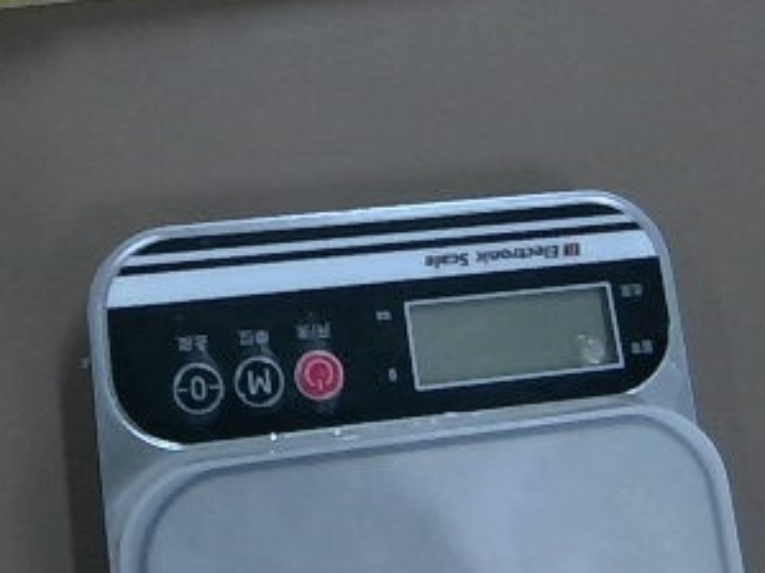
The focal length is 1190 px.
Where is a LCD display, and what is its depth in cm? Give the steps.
Position in the image: (510, 338)
Endpoints: (409, 347), (616, 325)
Size in pixels = sqrt((616 - 409)**2 + (347 - 325)**2) = 208 px
Actual size ~ 5.3 cm
Depth = focal length * actual size / size in pixels = 1190 * 5.3 / 208 = 30.3 cm
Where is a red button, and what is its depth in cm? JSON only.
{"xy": [318, 379], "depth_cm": 28.0}
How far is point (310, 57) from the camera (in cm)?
31.9
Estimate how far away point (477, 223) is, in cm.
29.6
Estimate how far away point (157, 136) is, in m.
0.307
